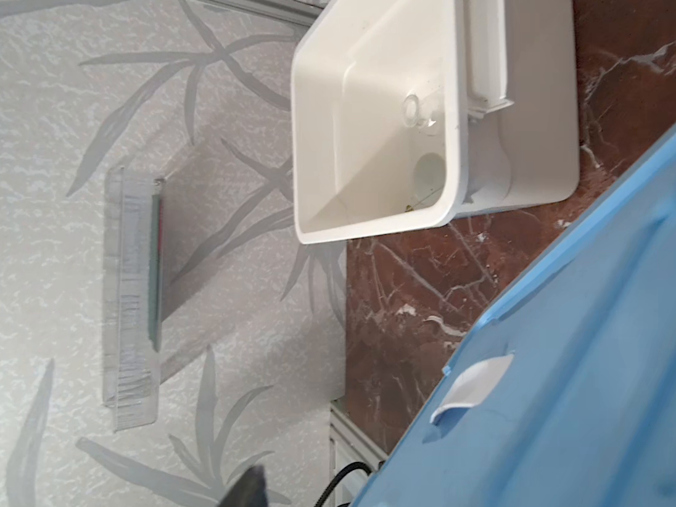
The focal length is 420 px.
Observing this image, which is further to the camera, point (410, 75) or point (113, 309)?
point (113, 309)

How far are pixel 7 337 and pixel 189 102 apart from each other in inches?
17.21

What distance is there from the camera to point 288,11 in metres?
0.786

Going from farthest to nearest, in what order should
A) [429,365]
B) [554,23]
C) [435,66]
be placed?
[429,365], [435,66], [554,23]

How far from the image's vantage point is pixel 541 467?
4.11 inches

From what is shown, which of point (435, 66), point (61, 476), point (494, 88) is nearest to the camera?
point (494, 88)

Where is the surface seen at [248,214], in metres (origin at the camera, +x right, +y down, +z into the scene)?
(-0.163, -0.068, 0.813)

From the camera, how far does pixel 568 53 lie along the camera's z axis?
13.94 inches

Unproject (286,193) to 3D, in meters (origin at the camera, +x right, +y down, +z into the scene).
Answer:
(-0.096, -0.110, 0.838)

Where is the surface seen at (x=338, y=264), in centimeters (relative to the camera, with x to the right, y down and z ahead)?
(0.6, 2.2, 89.1)

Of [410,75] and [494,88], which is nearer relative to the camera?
[494,88]

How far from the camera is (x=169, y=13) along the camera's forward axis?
0.734 metres

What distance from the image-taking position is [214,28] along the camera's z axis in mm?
764

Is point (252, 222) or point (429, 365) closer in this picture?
point (429, 365)

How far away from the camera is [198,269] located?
786 millimetres

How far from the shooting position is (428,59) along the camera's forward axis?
0.522 meters

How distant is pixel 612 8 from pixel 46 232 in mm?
785

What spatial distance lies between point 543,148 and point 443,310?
0.888 ft

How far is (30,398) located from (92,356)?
9.3 centimetres

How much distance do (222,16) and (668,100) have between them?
28.24 inches

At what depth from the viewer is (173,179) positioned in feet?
2.492

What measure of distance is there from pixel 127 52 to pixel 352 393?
2.211ft

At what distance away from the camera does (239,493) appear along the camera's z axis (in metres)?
0.087
